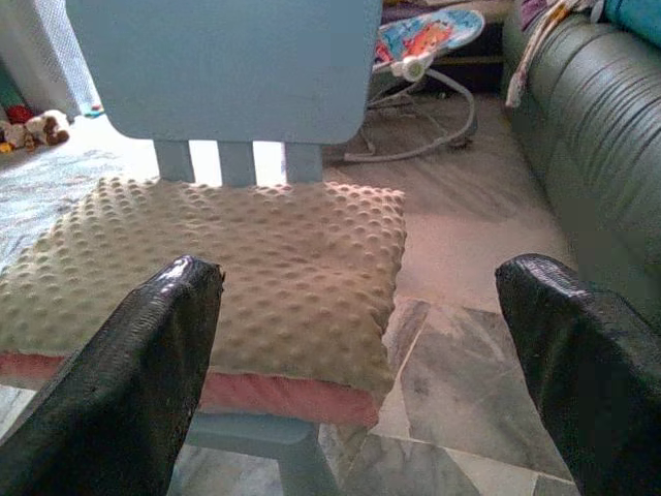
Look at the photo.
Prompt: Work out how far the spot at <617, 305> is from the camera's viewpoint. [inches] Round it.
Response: 3

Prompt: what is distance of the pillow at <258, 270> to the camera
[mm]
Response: 414

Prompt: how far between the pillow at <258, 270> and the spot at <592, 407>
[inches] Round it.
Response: 14

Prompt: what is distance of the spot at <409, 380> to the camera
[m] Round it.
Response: 0.80

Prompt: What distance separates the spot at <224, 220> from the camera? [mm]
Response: 483

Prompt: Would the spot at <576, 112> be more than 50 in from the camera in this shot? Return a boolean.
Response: False

